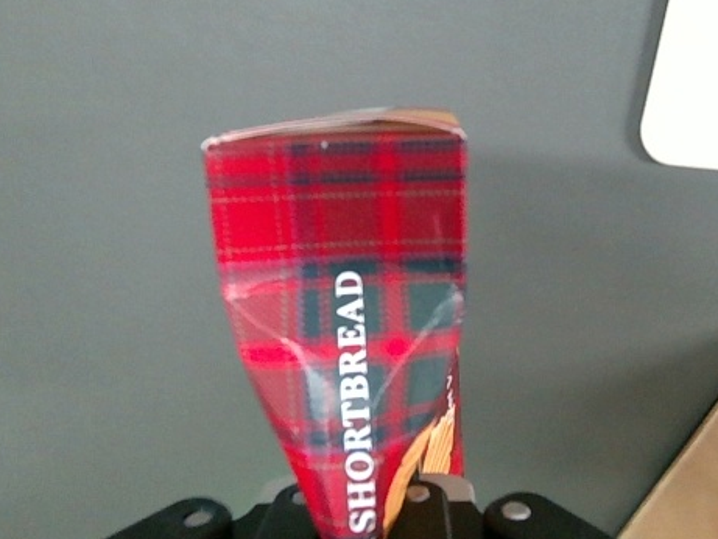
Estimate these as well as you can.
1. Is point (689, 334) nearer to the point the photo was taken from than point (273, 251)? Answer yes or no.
no
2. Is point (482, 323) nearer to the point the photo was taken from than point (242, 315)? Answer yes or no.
no
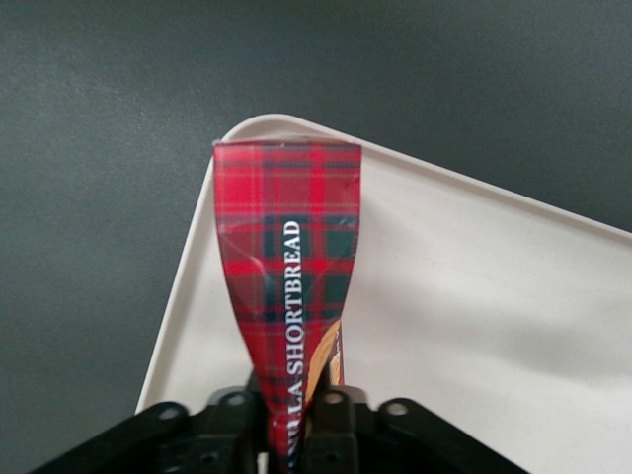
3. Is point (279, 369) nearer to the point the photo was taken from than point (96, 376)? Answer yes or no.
yes
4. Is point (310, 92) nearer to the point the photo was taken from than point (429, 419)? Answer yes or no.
no
